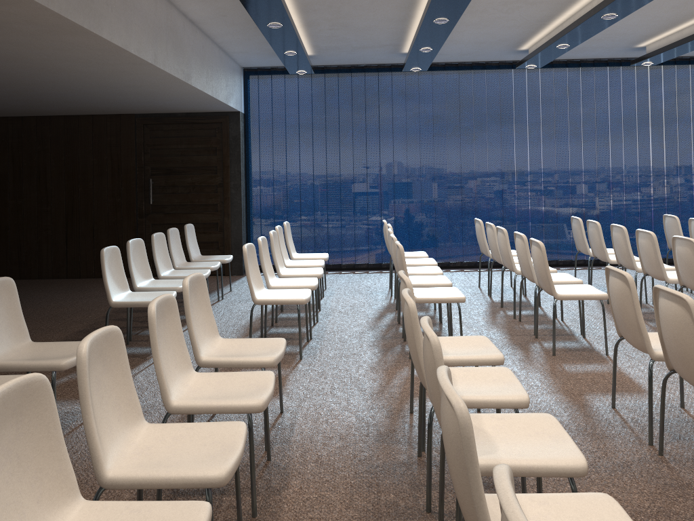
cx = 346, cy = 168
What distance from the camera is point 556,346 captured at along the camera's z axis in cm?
494

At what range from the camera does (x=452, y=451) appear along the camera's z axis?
153cm

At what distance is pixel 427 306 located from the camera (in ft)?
21.4

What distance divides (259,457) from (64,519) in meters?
1.49

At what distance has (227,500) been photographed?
2.68 meters

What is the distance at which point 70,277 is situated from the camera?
8918 millimetres

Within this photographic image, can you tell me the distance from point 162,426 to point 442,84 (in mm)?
7442

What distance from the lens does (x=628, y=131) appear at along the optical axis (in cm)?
900

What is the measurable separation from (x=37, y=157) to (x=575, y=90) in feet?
26.9

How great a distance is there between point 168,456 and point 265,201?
7.00m

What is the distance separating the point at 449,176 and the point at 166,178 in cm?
428

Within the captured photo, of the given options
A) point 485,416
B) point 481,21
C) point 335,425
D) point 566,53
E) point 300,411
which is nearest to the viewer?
point 485,416

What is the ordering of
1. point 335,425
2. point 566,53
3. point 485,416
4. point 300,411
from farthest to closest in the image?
1. point 566,53
2. point 300,411
3. point 335,425
4. point 485,416

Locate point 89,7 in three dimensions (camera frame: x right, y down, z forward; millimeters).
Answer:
(-1716, -1070, 3954)

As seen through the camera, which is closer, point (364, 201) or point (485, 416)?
point (485, 416)

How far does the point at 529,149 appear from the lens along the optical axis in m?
9.01

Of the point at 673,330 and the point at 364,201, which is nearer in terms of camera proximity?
the point at 673,330

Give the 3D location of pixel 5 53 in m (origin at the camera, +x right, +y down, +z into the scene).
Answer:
(-2.64, -0.89, 4.60)

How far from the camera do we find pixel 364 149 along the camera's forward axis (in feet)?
29.9

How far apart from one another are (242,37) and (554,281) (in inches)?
176

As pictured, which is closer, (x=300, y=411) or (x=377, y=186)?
(x=300, y=411)

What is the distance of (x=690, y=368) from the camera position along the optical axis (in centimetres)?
268

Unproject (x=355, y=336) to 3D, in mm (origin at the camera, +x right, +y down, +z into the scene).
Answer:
(77, 1521, 5379)
